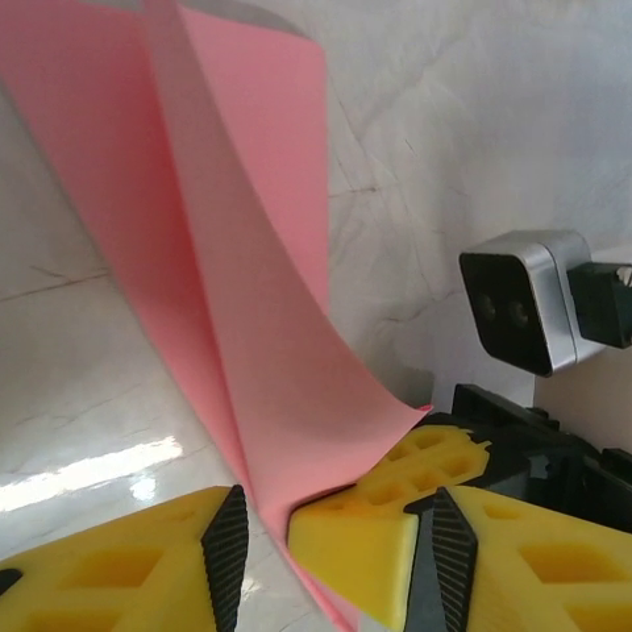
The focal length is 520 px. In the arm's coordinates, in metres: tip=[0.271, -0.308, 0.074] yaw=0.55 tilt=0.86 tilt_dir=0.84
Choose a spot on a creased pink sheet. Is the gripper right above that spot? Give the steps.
Creased pink sheet: pixel (174, 117)
Going straight down, the gripper lands at: (173, 426)
Offset right in the picture ≈ 0.004 m
Offset up in the picture ≈ 0.072 m
Picture right, in the arm's axes = (cos(yaw), sin(yaw)) = (cos(0.55), sin(0.55)) = (0.853, 0.523)
Picture up, in the arm's axes = (-sin(yaw), cos(yaw)) = (-0.523, 0.853)
Move = offset right × picture right + offset up × picture up = 0.004 × (0.853, 0.523) + 0.072 × (-0.523, 0.853) = (-0.034, 0.064) m
Target = tip + move = (0.271, -0.308) + (-0.034, 0.064) = (0.237, -0.244) m
Length of the move = √((-0.034)² + 0.064²) = 0.072 m
Lined up (within 0.02 m)? 0.072 ≥ 0.02, so no
